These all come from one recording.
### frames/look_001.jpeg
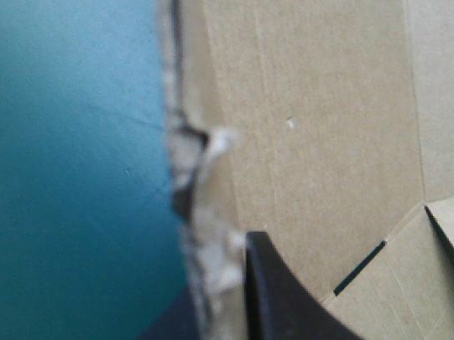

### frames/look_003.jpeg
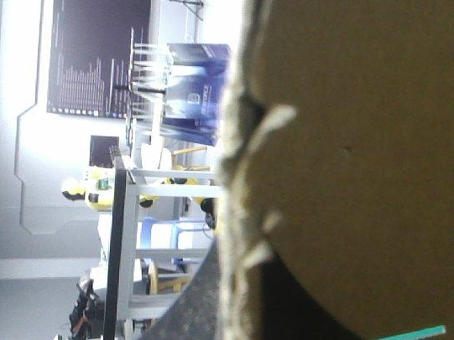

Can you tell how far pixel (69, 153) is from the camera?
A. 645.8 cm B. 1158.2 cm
A.

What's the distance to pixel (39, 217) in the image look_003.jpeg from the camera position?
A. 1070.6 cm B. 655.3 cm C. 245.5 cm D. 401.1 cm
B.

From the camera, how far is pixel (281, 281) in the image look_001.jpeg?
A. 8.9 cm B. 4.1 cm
A.

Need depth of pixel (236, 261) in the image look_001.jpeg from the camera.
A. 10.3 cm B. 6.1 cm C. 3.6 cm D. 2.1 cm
A.

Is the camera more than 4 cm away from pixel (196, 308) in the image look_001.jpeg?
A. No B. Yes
B.

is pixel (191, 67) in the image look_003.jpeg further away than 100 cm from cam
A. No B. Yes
B.

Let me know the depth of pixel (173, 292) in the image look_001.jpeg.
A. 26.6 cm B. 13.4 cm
A.

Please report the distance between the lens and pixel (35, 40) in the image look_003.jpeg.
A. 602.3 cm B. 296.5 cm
A.

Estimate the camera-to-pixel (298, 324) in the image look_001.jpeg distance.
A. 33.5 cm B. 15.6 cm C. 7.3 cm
C.

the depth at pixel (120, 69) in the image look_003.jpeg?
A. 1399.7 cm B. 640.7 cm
B.

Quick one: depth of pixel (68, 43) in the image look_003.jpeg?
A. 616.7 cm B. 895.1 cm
A.

